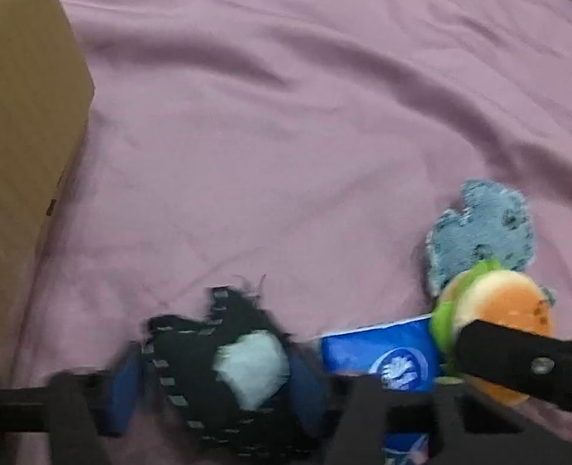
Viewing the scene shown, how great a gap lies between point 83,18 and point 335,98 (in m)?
0.140

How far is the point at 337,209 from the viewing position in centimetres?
18.8

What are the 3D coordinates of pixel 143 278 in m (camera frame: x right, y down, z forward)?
(-0.055, 0.018, 0.165)

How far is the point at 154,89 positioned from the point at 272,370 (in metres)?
0.145

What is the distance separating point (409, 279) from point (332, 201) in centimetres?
4.6

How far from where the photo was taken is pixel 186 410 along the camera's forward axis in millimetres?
125

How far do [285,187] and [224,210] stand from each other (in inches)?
1.12

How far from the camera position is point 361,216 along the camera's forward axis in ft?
0.619

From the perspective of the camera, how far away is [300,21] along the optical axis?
214 millimetres

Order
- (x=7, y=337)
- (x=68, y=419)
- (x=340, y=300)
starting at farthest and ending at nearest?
(x=340, y=300) > (x=7, y=337) > (x=68, y=419)

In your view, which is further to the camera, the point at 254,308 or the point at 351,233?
the point at 351,233

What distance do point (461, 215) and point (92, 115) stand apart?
0.569ft

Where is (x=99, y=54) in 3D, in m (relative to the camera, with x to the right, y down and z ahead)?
(-0.093, -0.094, 0.203)

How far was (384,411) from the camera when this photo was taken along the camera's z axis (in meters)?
0.086

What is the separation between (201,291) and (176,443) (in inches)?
2.30

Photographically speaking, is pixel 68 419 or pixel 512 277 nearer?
pixel 68 419

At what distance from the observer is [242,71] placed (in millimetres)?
210

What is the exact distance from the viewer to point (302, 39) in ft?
0.697

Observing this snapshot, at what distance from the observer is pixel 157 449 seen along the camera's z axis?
0.458ft

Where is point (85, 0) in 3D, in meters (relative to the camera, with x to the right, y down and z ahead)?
(-0.111, -0.137, 0.214)

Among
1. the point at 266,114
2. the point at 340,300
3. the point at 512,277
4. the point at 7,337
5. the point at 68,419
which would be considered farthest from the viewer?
the point at 266,114

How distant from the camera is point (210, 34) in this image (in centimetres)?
20.6

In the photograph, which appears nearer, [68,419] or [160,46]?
[68,419]
